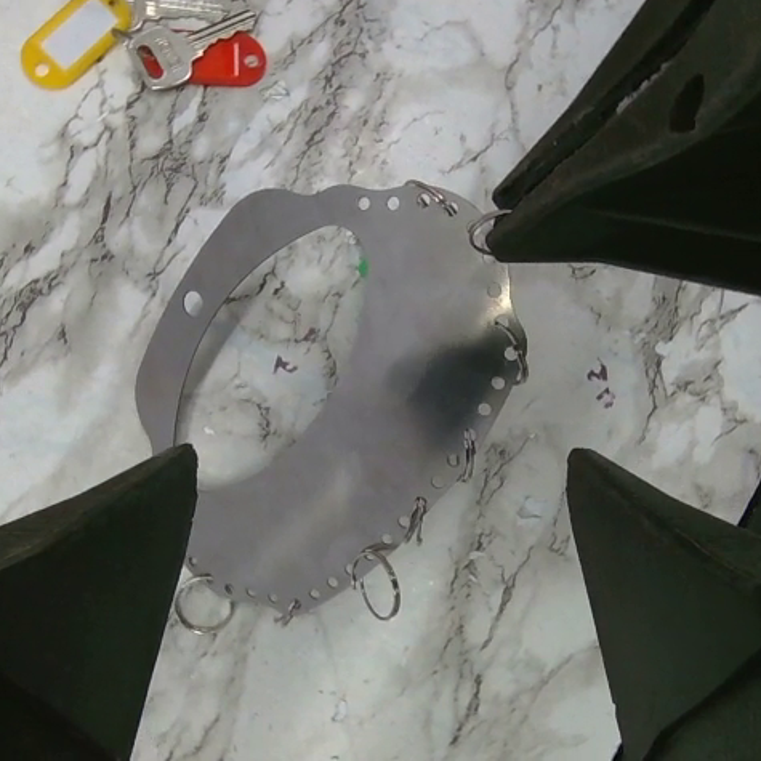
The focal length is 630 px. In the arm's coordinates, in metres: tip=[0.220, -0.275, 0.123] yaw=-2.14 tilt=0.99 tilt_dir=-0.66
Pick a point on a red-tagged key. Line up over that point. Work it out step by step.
Red-tagged key: pixel (234, 63)
Spot straight below the gripper: (363, 461)
Offset right in the picture ≈ -0.053 m
Offset up in the picture ≈ 0.162 m
Picture right, in the arm's axes = (cos(yaw), sin(yaw)) = (cos(-2.14), sin(-2.14)) = (-0.539, -0.842)
Picture up, in the arm's axes = (-sin(yaw), cos(yaw)) = (0.842, -0.539)
Move = offset right · picture right + offset up · picture up = -0.053 · (-0.539, -0.842) + 0.162 · (0.842, -0.539) = (0.165, -0.043) m
New position = tip + move = (0.220, -0.275) + (0.165, -0.043) = (0.385, -0.318) m
Distance to move = √(0.165² + (-0.043)²) = 0.171 m
Lined up before the move (within 0.02 m)? 0.171 ≥ 0.02, so no
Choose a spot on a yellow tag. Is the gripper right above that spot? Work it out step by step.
Yellow tag: pixel (74, 39)
Spot straight below the gripper: (363, 461)
Offset right in the picture ≈ -0.114 m
Offset up in the picture ≈ 0.166 m
Picture right, in the arm's axes = (cos(yaw), sin(yaw)) = (cos(-2.14), sin(-2.14)) = (-0.539, -0.842)
Picture up, in the arm's axes = (-sin(yaw), cos(yaw)) = (0.842, -0.539)
Move = offset right · picture right + offset up · picture up = -0.114 · (-0.539, -0.842) + 0.166 · (0.842, -0.539) = (0.201, 0.007) m
New position = tip + move = (0.220, -0.275) + (0.201, 0.007) = (0.421, -0.268) m
Distance to move = √(0.201² + 0.007²) = 0.201 m
Lined up (within 0.02 m)? 0.201 ≥ 0.02, so no
